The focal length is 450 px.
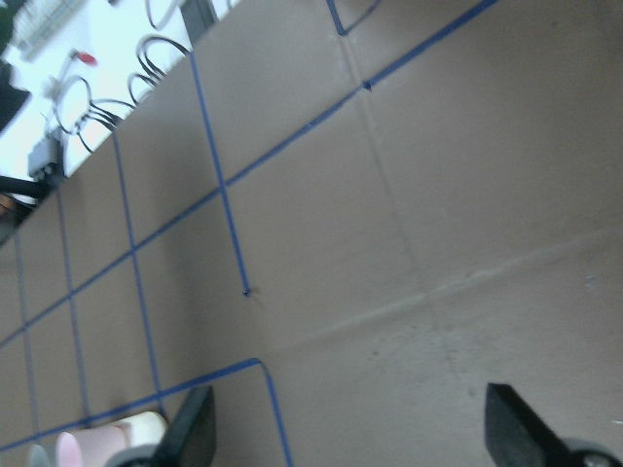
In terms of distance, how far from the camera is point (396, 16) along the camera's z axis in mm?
477

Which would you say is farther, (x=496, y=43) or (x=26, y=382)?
(x=26, y=382)

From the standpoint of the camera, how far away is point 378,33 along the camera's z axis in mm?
488

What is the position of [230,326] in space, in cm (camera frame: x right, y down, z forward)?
(-11.4, 12.6, 59.1)

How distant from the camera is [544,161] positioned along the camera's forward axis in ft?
1.262

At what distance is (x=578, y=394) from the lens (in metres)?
0.359

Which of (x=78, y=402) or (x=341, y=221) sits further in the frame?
(x=78, y=402)

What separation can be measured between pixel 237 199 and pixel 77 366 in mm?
484

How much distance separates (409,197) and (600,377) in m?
0.223

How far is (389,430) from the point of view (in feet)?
1.481

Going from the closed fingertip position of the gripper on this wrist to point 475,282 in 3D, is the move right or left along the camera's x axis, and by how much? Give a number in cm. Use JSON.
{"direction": "right", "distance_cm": 13.4}

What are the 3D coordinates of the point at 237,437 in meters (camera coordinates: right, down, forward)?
(-0.102, 0.263, 0.572)

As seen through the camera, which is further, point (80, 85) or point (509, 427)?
point (80, 85)

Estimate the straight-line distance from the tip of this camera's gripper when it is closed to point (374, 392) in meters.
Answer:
0.326

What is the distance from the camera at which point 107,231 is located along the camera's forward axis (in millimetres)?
778

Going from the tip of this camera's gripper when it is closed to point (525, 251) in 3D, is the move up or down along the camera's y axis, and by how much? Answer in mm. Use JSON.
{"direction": "up", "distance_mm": 42}

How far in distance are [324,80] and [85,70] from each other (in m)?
0.749

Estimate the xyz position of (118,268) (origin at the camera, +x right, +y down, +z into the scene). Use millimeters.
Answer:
(-332, 62, 753)

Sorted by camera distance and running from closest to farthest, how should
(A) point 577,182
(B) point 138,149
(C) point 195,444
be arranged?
(C) point 195,444, (A) point 577,182, (B) point 138,149

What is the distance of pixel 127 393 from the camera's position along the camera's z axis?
719 mm

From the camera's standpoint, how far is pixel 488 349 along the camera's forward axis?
40.1 cm

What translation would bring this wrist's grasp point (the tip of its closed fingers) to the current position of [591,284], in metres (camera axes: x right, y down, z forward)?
(0.209, -0.017, 0.199)

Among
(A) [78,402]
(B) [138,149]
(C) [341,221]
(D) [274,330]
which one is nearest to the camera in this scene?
(C) [341,221]

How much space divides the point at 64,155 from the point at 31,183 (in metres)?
0.120

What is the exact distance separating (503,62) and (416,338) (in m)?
0.271

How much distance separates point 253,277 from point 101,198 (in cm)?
39.3

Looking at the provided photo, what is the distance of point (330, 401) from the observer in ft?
1.622
